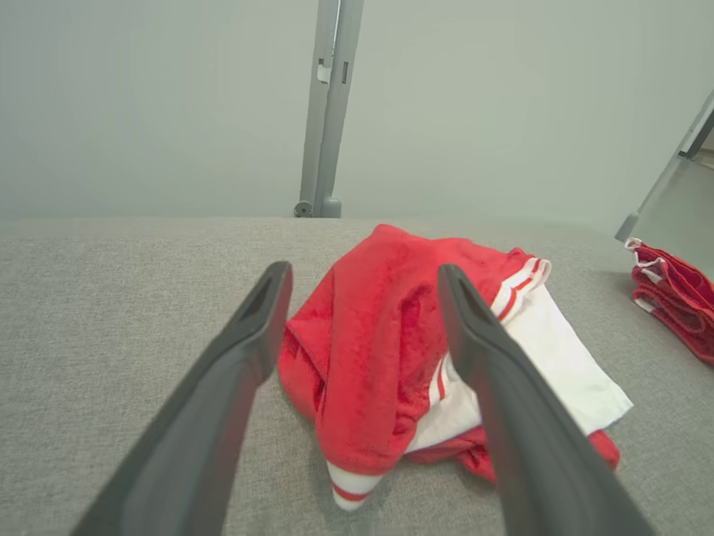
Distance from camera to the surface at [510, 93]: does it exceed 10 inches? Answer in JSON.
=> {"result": true}
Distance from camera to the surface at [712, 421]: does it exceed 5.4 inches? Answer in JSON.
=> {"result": true}
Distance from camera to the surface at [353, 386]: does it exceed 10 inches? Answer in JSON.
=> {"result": false}
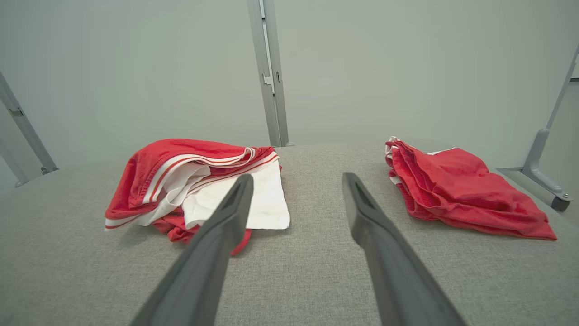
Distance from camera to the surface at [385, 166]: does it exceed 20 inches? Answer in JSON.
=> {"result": false}
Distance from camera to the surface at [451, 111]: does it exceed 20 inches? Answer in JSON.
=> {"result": true}
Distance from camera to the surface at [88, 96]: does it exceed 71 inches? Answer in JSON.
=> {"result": false}
